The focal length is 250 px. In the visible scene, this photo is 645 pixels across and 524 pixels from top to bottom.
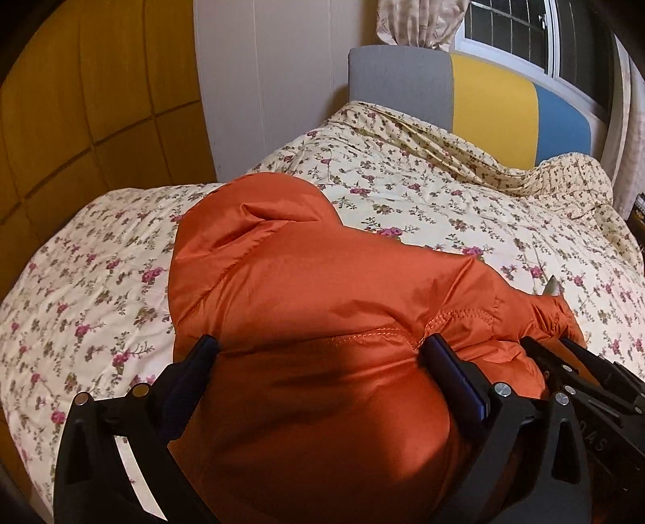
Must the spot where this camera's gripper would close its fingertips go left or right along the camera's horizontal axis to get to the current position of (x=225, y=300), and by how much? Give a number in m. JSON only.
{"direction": "left", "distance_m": 0.042}

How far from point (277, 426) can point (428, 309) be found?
3.18 inches

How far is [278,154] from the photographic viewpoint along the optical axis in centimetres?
63.2

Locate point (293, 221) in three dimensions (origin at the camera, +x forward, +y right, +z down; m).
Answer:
(0.121, -0.014, -0.024)

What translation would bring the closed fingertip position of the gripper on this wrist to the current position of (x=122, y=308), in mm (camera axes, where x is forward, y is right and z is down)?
(74, -217, 7)

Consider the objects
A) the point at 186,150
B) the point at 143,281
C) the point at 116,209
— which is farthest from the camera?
the point at 186,150

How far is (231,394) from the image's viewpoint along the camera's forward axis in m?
0.087

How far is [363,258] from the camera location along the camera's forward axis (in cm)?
10.7

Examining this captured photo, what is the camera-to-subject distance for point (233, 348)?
0.099 m

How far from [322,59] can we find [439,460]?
54.07 inches

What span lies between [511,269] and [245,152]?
1.525 metres

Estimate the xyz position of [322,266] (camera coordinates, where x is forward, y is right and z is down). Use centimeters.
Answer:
(10.4, 0.0, -0.2)

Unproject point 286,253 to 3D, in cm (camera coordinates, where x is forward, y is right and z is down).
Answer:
(10.8, -1.6, -0.8)

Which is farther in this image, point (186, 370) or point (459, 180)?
point (459, 180)

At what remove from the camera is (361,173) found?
513mm

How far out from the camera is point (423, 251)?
11.6 cm

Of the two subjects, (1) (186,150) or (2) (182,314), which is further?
(1) (186,150)

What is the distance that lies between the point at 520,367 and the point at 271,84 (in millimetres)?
1460

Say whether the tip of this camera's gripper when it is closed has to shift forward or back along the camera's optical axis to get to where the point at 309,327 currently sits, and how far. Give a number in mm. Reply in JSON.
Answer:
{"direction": "back", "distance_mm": 35}

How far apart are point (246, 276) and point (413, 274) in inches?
2.89

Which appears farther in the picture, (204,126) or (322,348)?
(204,126)

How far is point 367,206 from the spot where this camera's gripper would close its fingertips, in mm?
226

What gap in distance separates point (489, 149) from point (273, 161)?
760mm

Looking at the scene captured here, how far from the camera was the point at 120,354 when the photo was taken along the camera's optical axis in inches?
6.49

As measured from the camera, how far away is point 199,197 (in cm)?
35.1

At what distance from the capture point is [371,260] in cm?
10.7

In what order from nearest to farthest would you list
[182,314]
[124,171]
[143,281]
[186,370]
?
1. [186,370]
2. [182,314]
3. [143,281]
4. [124,171]
